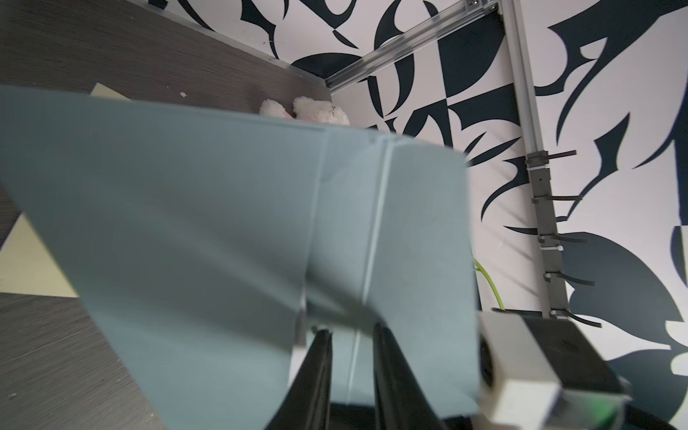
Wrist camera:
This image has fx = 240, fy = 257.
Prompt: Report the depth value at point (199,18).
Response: 40.7 centimeters.

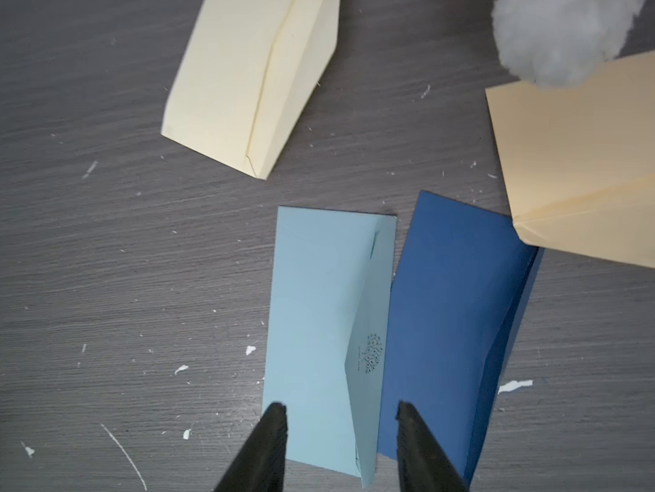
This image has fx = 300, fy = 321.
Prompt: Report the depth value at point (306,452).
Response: 28.3 centimeters.

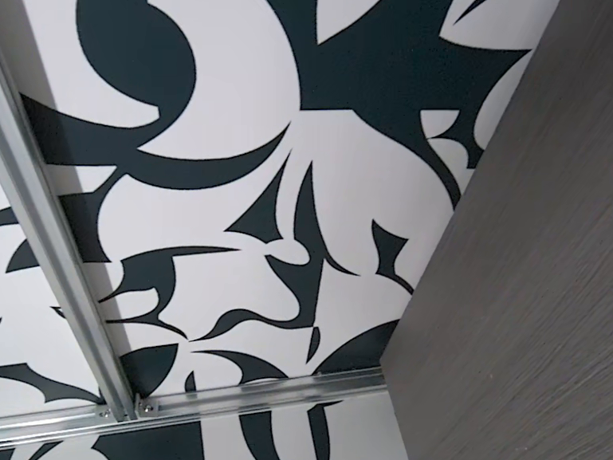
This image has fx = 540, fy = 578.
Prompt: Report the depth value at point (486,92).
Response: 50.0 centimeters.

